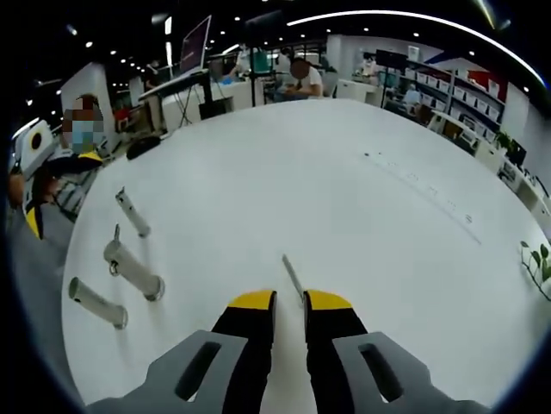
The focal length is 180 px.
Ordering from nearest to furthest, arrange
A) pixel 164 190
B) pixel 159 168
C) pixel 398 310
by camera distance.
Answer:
pixel 398 310
pixel 164 190
pixel 159 168

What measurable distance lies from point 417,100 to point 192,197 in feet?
15.397

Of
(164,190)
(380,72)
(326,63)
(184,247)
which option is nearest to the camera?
(184,247)

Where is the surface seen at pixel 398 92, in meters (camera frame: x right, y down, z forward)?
(2.767, -2.866, 3.096)

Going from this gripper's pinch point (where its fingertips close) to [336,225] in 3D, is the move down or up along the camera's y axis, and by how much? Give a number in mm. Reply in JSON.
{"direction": "up", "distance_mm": 47}

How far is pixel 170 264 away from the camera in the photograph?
14.9 centimetres

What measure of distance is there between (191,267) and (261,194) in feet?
0.390

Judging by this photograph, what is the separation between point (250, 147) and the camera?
0.323 m

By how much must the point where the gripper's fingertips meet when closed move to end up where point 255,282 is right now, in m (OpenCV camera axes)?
(-0.028, -0.003, 0.015)

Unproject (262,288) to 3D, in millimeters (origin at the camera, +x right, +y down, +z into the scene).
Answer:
(-18, 62, 137)

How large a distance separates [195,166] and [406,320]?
0.350 meters

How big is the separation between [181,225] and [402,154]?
41.9 centimetres

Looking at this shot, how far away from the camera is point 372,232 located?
17.6cm

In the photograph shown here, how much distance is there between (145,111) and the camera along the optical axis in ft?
9.010

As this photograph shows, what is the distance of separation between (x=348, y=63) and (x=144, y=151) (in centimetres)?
575.6

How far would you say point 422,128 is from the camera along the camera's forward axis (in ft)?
1.768

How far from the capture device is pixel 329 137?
35.8cm

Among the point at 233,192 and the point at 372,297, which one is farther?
the point at 233,192

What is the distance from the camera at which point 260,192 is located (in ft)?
0.736

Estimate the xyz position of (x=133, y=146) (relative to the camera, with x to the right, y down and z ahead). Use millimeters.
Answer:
(-405, -174, 344)

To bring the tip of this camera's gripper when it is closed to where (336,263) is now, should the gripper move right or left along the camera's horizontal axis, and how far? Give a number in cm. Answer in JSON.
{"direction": "right", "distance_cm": 4.2}

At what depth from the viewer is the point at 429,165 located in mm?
297

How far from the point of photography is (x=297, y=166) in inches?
10.61

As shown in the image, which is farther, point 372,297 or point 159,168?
point 159,168

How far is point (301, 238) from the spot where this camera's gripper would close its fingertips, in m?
0.061

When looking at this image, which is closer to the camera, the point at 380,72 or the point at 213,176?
the point at 213,176

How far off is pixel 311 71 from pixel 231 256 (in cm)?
217.6
